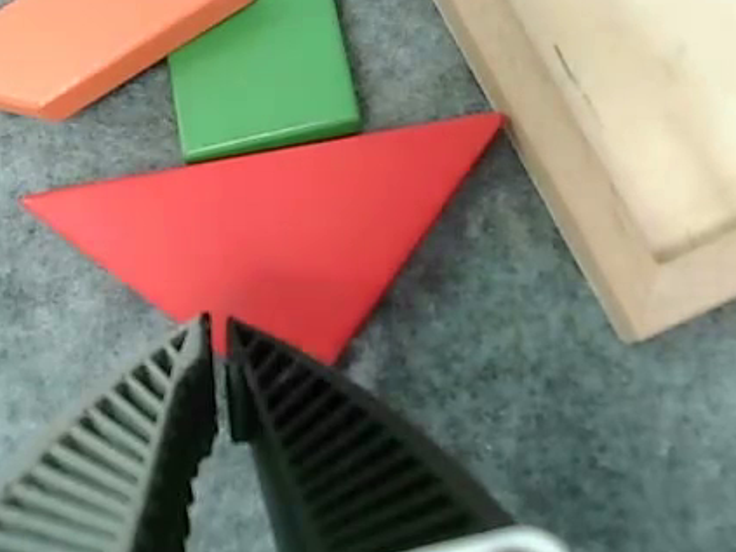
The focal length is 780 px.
distance from point (702,37) to the red triangle seen at (270,218)? Round it. Spell it out.
Nine centimetres
Estimate, in the real 3D scene, the distance from point (281,450) to point (394,84). Round it. Spell it out.
Nine centimetres
Distance of point (281,450) from the lens? Round it. Spell it out.
Ten centimetres
Camera distance of the red triangle seen at (270,218)? Round it. Spell it out.
Fifteen centimetres
Please determine how far apart point (604,408) and point (543,114) are. Round it. Spell it out.
Six centimetres
What's the z-distance of point (543,114) from the camera? Round it. Spell it out.
Fifteen centimetres
